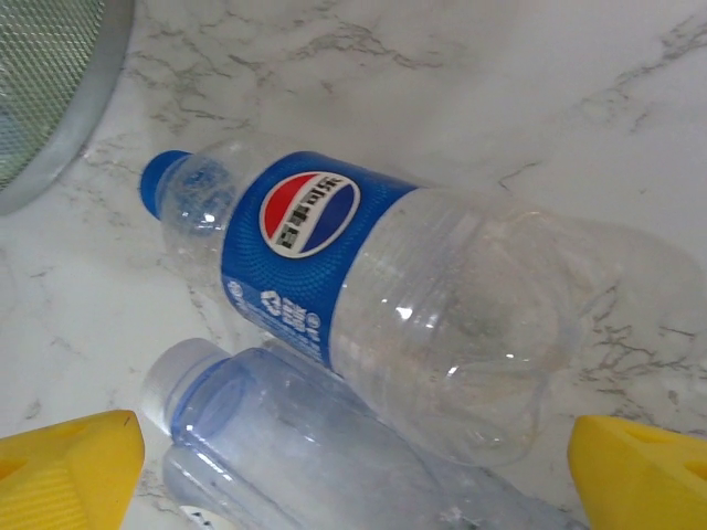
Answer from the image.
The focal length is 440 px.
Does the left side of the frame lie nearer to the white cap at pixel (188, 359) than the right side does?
Yes
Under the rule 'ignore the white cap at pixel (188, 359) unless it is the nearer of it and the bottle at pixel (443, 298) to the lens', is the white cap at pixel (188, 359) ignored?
Yes
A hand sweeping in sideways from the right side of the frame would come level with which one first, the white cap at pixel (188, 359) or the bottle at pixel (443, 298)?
The bottle
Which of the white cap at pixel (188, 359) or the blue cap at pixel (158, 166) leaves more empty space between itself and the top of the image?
The white cap
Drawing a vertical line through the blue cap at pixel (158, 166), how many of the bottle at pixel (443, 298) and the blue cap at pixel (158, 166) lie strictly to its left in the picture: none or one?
None
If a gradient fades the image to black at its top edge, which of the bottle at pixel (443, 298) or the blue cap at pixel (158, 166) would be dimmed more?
The blue cap
